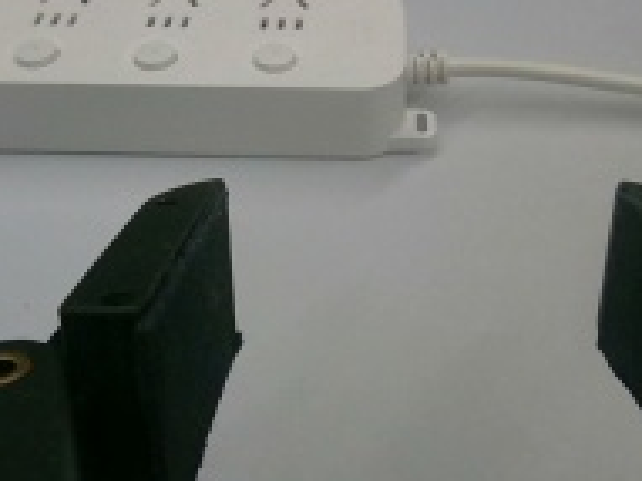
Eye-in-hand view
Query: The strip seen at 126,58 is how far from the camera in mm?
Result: 261
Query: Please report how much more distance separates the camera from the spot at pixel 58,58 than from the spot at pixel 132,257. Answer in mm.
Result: 175
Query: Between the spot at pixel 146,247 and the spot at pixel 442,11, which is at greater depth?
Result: spot at pixel 442,11
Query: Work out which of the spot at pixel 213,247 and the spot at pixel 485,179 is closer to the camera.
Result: spot at pixel 213,247
